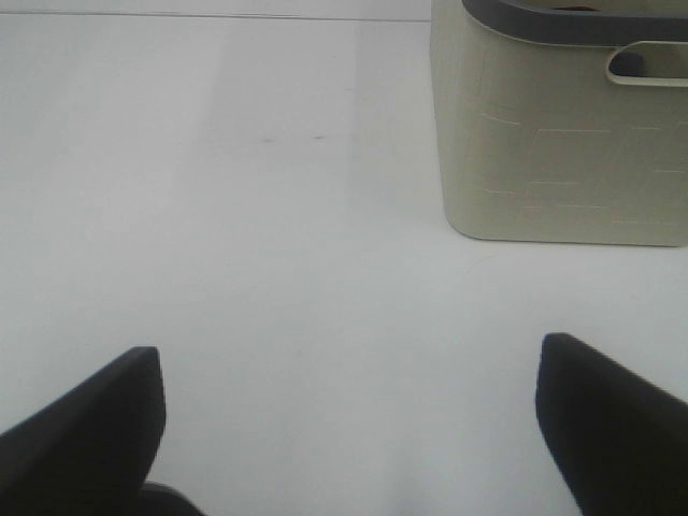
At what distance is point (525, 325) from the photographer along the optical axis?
410mm

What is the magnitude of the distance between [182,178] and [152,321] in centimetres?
15.5

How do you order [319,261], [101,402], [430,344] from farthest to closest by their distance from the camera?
[319,261] > [430,344] > [101,402]

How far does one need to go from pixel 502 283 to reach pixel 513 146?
0.388 ft

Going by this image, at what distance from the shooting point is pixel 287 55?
0.640m

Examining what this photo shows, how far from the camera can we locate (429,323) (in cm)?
41.2

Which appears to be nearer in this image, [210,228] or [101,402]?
[101,402]

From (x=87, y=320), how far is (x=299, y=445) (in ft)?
0.630

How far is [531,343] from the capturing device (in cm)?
40.0

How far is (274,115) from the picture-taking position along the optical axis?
57.0 centimetres

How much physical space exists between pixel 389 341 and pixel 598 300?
16.8 cm

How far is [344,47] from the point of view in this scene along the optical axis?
2.129ft

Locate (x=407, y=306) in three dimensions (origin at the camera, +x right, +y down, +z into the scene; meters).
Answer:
(0.050, 0.053, 0.421)

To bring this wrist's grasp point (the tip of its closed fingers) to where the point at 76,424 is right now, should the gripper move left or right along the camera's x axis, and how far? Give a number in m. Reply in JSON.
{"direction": "left", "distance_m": 0.042}

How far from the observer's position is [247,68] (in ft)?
2.047

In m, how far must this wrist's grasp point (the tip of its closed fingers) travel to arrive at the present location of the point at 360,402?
0.266

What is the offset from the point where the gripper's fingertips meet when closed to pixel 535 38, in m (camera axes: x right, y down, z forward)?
(0.106, -0.143, 0.181)

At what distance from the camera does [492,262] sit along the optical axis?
44.7 cm

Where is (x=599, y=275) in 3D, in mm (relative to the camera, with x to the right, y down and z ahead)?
(206, 29, 438)

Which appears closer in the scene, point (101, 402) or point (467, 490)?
point (101, 402)

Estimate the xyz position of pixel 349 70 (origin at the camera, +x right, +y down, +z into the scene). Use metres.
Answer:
(0.006, -0.194, 0.619)

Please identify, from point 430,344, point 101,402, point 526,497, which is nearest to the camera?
point 101,402

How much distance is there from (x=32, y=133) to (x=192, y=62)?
188mm

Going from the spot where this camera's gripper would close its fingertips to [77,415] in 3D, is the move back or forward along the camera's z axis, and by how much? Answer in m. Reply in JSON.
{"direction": "back", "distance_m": 0.033}

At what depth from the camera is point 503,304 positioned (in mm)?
421

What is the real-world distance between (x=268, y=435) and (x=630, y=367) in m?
0.260

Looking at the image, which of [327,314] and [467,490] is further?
[327,314]
